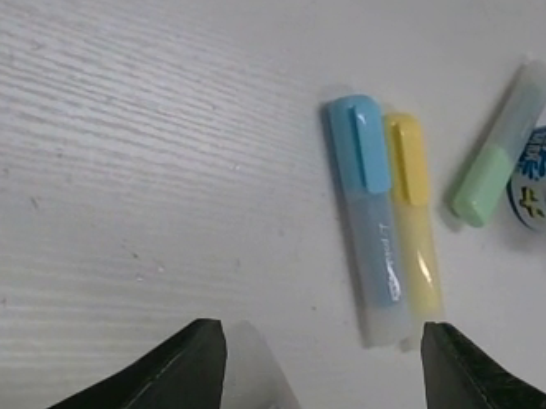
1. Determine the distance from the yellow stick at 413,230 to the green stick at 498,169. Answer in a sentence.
The vector from the yellow stick at 413,230 to the green stick at 498,169 has a length of 7.1 cm.
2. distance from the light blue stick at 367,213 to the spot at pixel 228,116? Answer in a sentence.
The light blue stick at 367,213 and the spot at pixel 228,116 sit about 7.6 cm from each other.
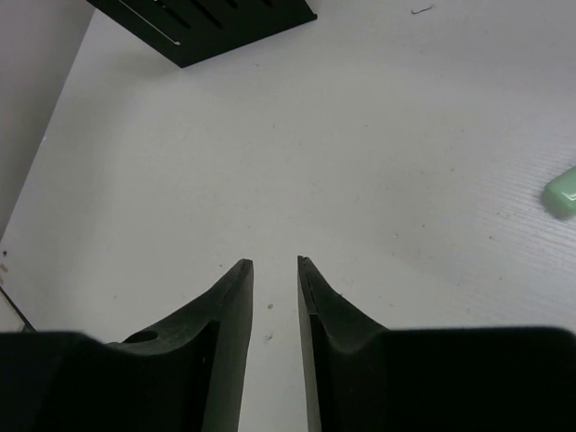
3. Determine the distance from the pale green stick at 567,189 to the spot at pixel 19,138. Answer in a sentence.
The vector from the pale green stick at 567,189 to the spot at pixel 19,138 has a length of 75.5 cm.
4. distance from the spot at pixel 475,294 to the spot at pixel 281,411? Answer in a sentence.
The spot at pixel 475,294 and the spot at pixel 281,411 sit about 17.8 cm from each other.
